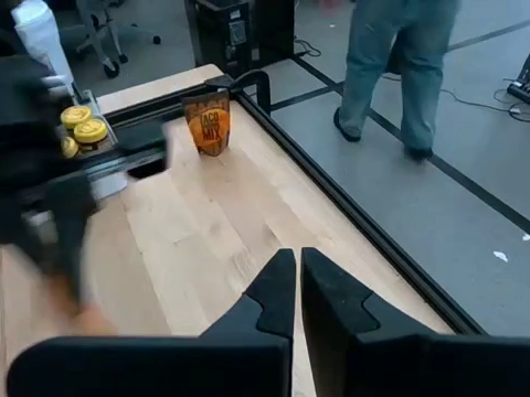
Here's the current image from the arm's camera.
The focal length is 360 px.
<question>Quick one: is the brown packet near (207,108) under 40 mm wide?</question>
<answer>No.</answer>
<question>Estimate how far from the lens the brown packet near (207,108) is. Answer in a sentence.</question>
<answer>The range from the camera to the brown packet near (207,108) is 23.8 in.</answer>
